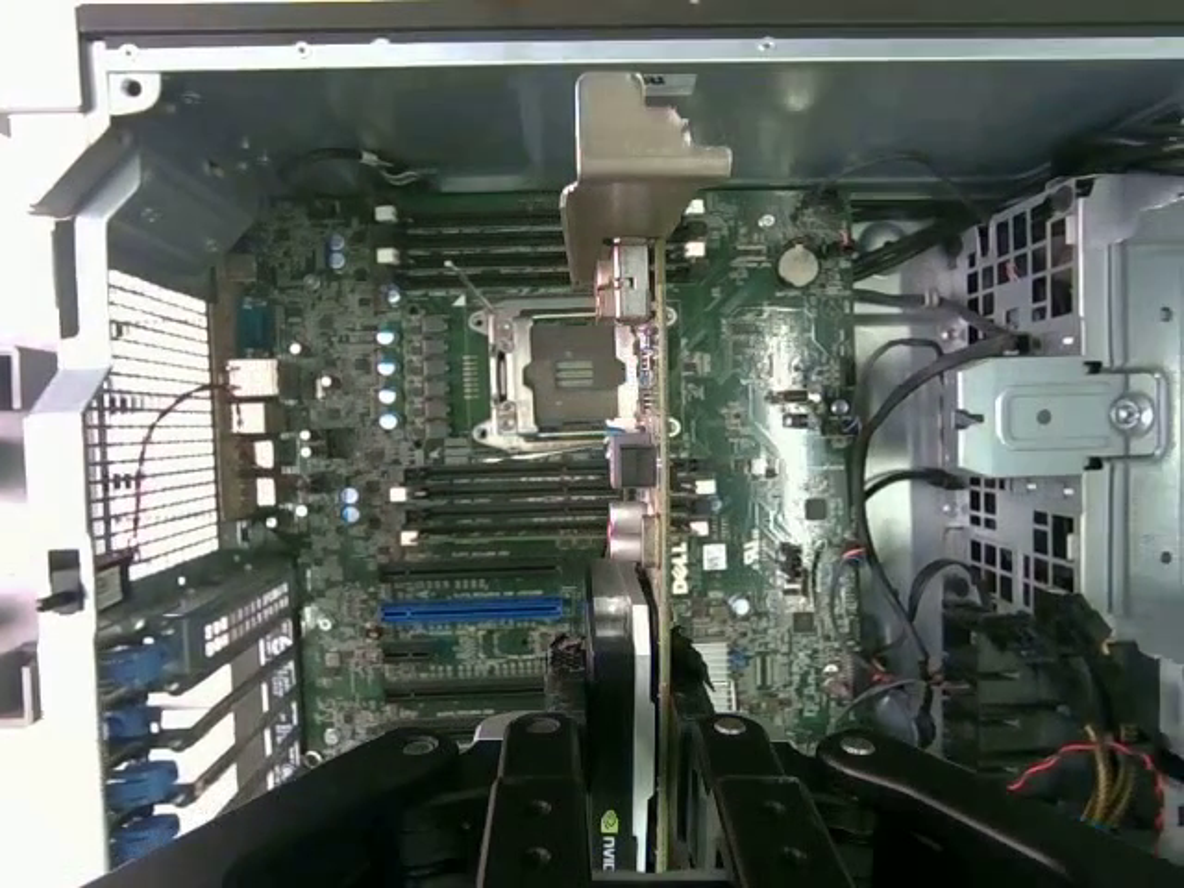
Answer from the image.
Tell me: right or left, which way does the metal bracket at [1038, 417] have to move to be centred across the width of the photo? -> Left
Direction check: does moving the metal bracket to the motherboard at [433, 396] mean going left or right in the image? -> Left
Hey, can you tell me if the metal bracket is wider than 3cm? Write 1 for yes and 0 for no. -> 1
